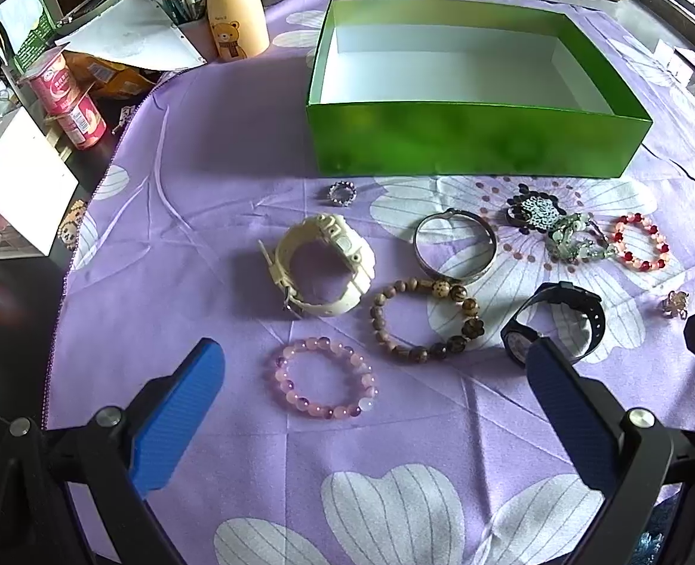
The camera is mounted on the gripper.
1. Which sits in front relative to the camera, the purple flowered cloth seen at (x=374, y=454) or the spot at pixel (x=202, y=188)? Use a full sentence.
Between the spot at pixel (x=202, y=188) and the purple flowered cloth seen at (x=374, y=454), the nearer to the camera turns out to be the purple flowered cloth seen at (x=374, y=454).
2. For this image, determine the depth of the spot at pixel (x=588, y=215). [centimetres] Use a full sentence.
Seen from the camera, the spot at pixel (x=588, y=215) lies at a depth of 24.8cm.
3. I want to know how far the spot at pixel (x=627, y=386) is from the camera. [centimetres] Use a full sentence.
Relative to the camera, the spot at pixel (x=627, y=386) sits at a depth of 18.8cm.
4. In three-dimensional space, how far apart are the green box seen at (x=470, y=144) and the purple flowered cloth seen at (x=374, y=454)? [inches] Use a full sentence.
The green box seen at (x=470, y=144) and the purple flowered cloth seen at (x=374, y=454) are 8.5in apart.
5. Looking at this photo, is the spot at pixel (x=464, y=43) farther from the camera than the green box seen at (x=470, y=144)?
Yep
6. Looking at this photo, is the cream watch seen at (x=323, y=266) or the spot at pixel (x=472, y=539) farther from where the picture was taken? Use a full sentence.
Ranking the cream watch seen at (x=323, y=266) and the spot at pixel (x=472, y=539) by depth, the farther comes out as the cream watch seen at (x=323, y=266).
